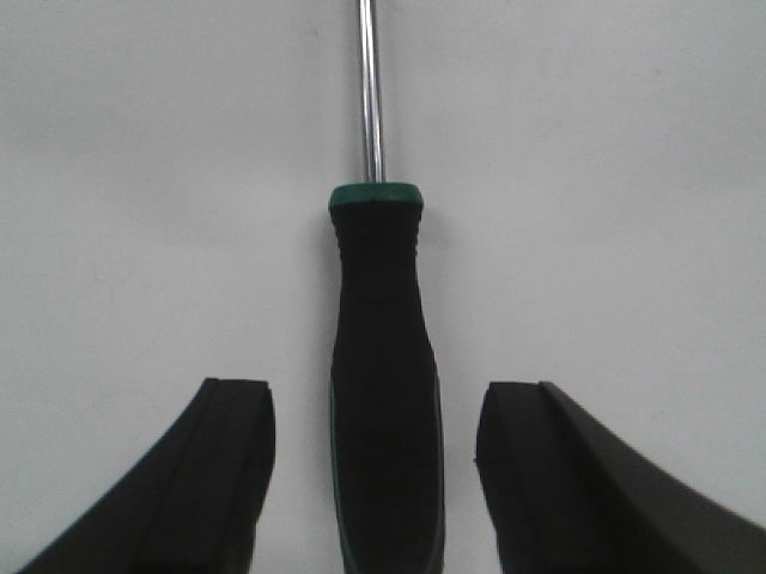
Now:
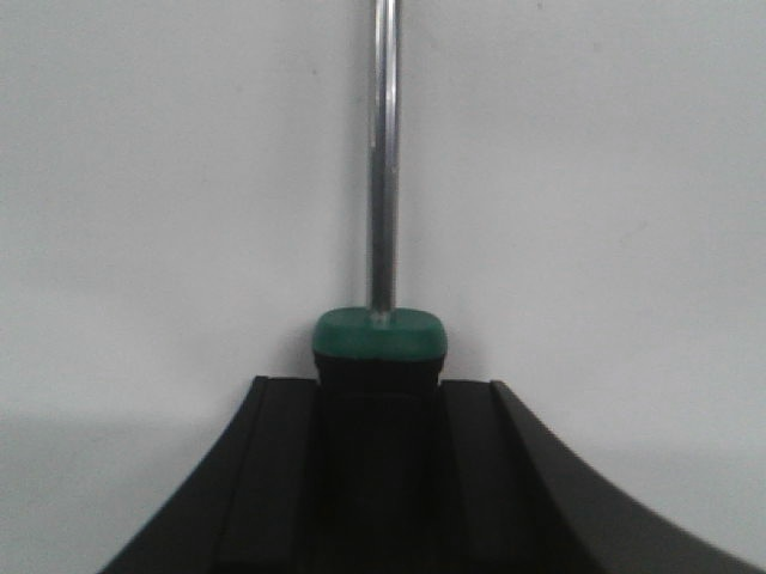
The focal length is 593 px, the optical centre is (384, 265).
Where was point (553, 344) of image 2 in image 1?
[507, 219]
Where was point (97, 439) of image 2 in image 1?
[181, 310]
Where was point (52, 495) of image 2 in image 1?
[149, 355]
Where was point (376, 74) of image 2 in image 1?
[358, 33]
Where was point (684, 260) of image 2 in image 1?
[596, 148]
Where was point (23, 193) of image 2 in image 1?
[127, 134]
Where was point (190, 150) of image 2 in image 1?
[237, 96]
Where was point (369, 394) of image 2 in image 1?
[367, 236]
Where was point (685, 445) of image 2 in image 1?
[620, 293]
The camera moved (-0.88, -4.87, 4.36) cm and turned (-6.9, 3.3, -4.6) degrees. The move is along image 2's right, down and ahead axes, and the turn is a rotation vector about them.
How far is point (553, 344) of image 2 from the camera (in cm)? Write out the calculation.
Same point in image 1: (507, 219)
Lens distortion: small
With the camera's turn undone = (507, 219) rotated by (6.9, -3.3, 4.6) degrees = (480, 156)
Disparity in y = 156 − 344 = -188 px
Pixels from centre = 156 − 265 = -109 px
Depth = (focal length × move down − pixels from centre × move ahead) / disparity = (593 × (-4.87) − (-109) × 4.36) / (-188) = (-2887.91 − (-475.24)) / (-188) = -2412.67 / (-188) = 12.8 cm
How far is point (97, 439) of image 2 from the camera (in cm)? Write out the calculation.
Same point in image 1: (181, 310)
Lens distortion: small
With the camera's turn undone = (181, 310) rotated by (6.9, -3.3, 4.6) degrees = (142, 221)
Disparity in y = 221 − 439 = -218 px
Pixels from centre = 221 − 265 = -44 px
Depth = (focal length × move down − pixels from centre × move ahead) / disparity = (593 × (-4.87) − (-44) × 4.36) / (-218) = (-2887.91 − (-191.84)) / (-218) = -2696.07 / (-218) = 12.4 cm
